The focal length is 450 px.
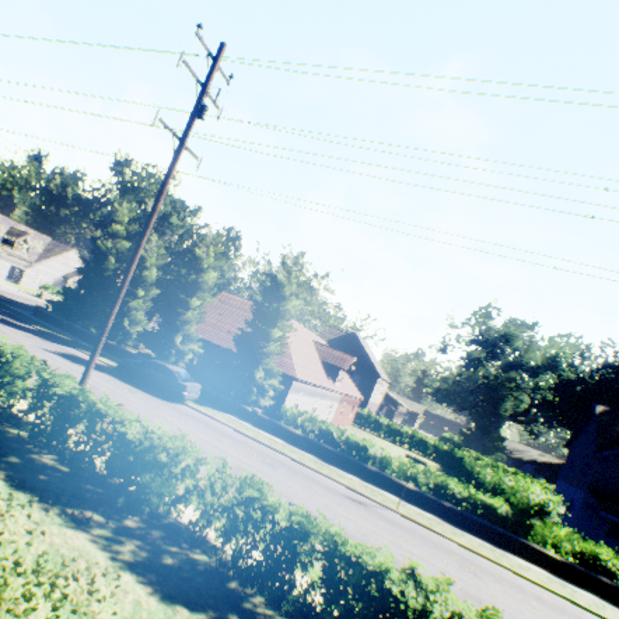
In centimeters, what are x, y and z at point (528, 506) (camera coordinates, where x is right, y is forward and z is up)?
(1054, 2256, -972)

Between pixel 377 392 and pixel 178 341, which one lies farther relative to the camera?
pixel 377 392

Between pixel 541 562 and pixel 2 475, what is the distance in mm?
21948

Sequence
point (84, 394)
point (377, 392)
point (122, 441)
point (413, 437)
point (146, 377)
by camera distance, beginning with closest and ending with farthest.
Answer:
point (122, 441), point (84, 394), point (146, 377), point (413, 437), point (377, 392)

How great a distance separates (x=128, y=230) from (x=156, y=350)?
420 inches

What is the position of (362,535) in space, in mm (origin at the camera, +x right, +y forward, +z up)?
(1629, 14211, -7340)

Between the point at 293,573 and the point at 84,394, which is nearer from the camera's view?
the point at 293,573

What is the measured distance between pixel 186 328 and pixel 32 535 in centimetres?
2386

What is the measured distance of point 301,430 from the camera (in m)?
25.4

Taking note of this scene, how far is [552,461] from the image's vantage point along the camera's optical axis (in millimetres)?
69582

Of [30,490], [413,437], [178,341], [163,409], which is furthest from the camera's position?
[413,437]

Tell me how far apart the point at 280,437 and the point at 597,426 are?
30.4m

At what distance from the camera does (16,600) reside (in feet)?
17.4

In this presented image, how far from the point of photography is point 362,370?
59913 millimetres

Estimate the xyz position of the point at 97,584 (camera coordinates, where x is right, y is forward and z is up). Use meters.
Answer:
(-3.28, 6.31, -4.27)

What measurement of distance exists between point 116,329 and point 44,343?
296 inches

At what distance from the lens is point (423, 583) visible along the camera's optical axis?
7593 mm

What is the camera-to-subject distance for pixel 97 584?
6.31m

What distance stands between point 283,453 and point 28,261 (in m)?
53.5

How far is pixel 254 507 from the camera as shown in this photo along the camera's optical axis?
8169mm

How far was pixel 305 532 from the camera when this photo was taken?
25.7 ft

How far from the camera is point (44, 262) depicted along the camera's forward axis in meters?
59.5

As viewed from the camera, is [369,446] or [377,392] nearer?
[369,446]
